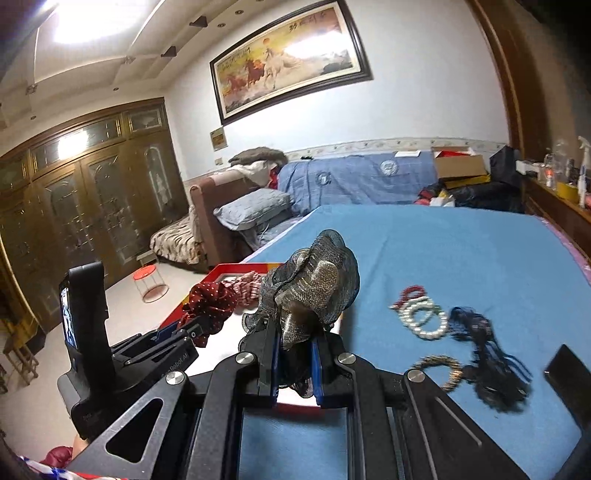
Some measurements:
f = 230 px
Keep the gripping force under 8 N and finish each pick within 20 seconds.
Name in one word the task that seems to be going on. Sorting
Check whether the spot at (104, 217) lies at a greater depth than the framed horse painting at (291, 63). yep
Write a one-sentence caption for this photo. A black gripper holds up a dark, shimmery hair accessory in a living room with a blue-covered table.
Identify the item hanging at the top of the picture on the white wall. A framed horse painting
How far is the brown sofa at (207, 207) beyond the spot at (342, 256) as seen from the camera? 1.6 meters
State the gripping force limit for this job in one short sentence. The gripping force must stay under 8 N.
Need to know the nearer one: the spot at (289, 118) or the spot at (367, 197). the spot at (367, 197)
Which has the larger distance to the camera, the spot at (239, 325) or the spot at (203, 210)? the spot at (203, 210)
